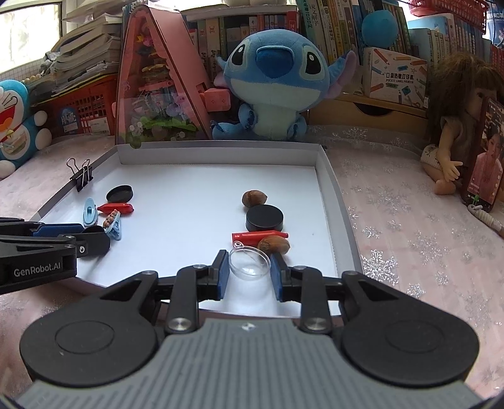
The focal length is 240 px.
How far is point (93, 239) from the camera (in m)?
0.166
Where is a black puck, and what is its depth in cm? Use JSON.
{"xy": [265, 218], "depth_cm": 20.7}
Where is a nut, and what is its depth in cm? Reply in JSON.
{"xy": [273, 244], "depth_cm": 17.1}
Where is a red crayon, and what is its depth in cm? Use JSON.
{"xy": [260, 236], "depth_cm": 18.7}
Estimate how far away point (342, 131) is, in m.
0.369
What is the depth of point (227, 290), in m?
0.158
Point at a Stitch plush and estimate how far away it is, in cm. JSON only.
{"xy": [274, 82], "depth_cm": 26.6}
